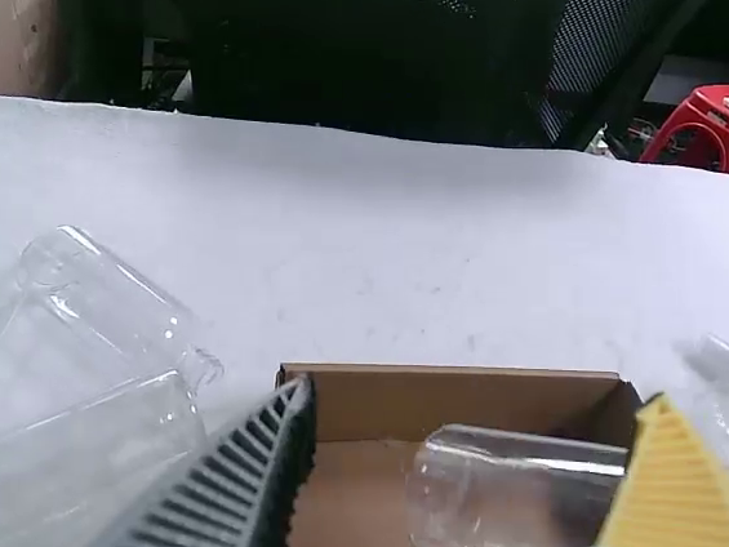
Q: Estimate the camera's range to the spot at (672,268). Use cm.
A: 41.1
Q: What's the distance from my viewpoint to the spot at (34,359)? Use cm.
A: 27.0
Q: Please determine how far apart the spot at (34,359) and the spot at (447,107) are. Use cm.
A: 42.8
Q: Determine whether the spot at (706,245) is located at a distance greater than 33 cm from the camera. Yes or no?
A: Yes
